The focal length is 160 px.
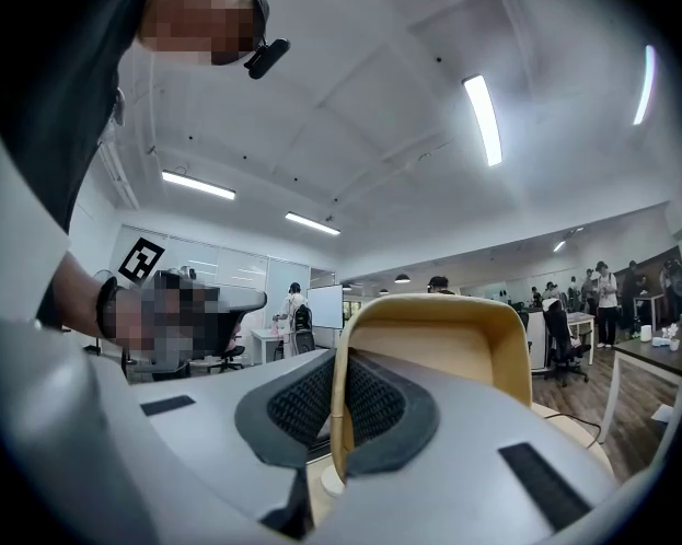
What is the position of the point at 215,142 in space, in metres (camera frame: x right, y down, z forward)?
(-2.254, -2.302, 2.081)

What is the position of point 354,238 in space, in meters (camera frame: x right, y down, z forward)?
(0.393, -1.035, 4.896)

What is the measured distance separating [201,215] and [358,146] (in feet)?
11.675

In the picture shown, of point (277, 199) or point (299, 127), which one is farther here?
point (277, 199)

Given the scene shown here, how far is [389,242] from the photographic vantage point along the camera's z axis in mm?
4018

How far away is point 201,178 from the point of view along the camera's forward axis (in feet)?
8.714

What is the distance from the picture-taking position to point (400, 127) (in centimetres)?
200.7

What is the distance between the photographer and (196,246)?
288.1 cm

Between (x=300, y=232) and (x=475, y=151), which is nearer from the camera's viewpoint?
(x=475, y=151)

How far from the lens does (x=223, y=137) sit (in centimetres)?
202.2

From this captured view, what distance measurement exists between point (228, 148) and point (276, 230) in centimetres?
220.3

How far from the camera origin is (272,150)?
8.099ft

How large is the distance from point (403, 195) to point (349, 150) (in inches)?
64.73

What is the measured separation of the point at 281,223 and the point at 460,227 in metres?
4.187

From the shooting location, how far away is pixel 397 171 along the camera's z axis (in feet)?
6.612

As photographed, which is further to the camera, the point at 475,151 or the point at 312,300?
the point at 312,300

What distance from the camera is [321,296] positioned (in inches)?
146.52

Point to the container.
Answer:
(443, 346)
